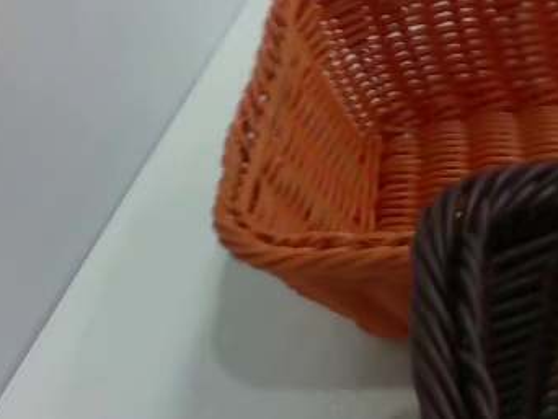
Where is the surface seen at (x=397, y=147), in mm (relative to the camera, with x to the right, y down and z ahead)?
(61, -32, 513)

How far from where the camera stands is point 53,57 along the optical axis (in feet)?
1.651

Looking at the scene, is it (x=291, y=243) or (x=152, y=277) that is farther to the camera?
(x=152, y=277)

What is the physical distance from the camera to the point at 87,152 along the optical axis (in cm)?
53.6

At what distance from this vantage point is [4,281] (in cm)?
48.2

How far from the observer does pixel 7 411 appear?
1.548 feet

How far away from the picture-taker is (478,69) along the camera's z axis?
50.4 cm

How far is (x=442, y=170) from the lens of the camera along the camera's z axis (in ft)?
1.613

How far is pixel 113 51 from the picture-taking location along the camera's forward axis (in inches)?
21.76

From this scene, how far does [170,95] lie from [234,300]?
0.183 m

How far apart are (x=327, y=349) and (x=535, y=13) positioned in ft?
0.629

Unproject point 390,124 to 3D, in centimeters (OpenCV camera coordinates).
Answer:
(5.8, -4.4, 52.0)

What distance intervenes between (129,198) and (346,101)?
0.143 metres

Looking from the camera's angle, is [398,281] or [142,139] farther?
[142,139]

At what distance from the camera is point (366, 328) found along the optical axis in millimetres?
409

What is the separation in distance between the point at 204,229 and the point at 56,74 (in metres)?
0.110
